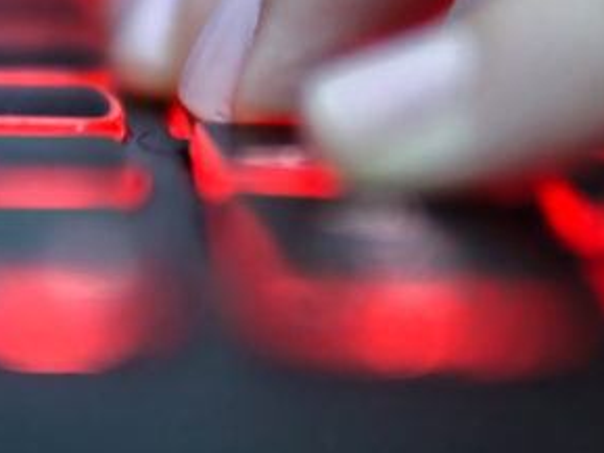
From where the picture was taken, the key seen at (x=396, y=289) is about 0.104m away.
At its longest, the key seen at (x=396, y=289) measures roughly 0.016m.
